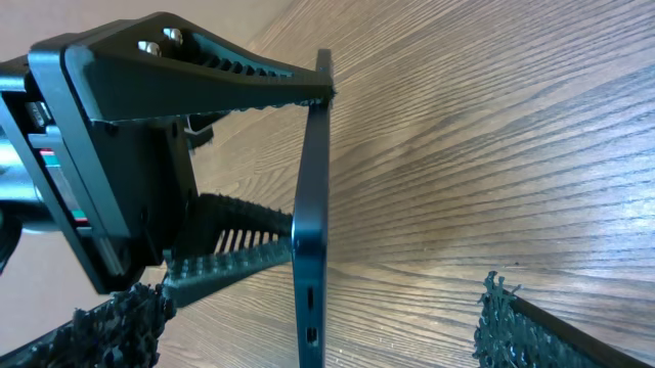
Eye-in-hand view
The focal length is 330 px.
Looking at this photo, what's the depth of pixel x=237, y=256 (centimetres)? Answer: 15.8 cm.
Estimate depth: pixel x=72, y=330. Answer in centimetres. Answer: 6.3 cm.
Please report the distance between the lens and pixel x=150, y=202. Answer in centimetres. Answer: 14.3 cm.
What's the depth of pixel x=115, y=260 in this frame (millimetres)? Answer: 138 mm.
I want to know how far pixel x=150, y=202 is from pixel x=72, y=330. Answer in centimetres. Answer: 8.6 cm.
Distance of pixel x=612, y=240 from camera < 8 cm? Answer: No.
